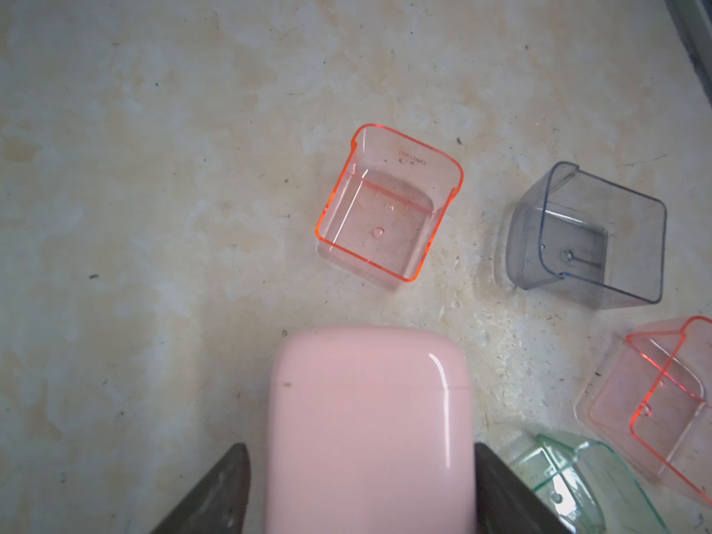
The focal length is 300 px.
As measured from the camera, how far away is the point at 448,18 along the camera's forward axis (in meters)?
0.20

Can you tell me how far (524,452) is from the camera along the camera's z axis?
13.4 centimetres

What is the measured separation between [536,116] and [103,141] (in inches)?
9.76

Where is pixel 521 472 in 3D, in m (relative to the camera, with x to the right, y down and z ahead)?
(0.074, 0.086, 0.131)

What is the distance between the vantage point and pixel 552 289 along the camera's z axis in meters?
0.16

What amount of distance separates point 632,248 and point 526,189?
0.06 metres

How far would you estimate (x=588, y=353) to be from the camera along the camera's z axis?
0.15 meters

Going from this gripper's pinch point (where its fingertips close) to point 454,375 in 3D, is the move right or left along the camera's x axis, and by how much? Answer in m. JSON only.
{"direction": "right", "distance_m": 0.027}

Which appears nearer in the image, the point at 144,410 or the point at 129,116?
the point at 144,410

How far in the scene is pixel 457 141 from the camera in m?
0.18

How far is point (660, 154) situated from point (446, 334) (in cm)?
17.0

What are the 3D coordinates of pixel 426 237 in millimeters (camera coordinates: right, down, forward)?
(38, -14, 160)

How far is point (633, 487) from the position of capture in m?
0.13

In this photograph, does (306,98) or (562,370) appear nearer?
(562,370)

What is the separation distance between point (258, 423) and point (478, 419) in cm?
10.0

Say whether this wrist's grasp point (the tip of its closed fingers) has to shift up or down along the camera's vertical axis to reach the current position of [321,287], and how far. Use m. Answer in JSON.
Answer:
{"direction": "up", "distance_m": 0.045}

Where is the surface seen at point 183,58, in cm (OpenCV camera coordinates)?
(-10.2, -11.5, 18.2)

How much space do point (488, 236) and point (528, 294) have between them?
34 millimetres

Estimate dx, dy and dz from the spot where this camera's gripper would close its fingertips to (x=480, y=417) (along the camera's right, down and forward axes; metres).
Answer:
(0.059, 0.010, 0.044)

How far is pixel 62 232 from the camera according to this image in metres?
0.15

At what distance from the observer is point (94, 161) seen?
161 millimetres

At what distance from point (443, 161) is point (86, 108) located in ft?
0.67

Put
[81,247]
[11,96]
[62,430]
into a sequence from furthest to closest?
[11,96] > [81,247] > [62,430]

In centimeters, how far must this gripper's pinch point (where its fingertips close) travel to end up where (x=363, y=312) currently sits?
6.5

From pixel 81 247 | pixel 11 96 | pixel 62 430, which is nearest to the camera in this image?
pixel 62 430

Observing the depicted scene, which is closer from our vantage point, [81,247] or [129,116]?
[81,247]

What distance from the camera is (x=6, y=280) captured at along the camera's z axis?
0.14m
